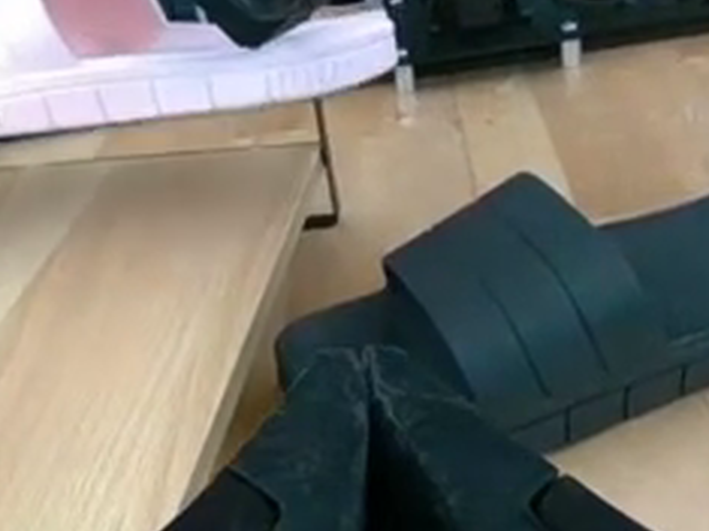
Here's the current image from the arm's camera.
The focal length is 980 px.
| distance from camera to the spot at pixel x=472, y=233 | 37 cm |
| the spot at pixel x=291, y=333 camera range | 39 cm |
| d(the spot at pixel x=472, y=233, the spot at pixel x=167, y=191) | 17 cm |
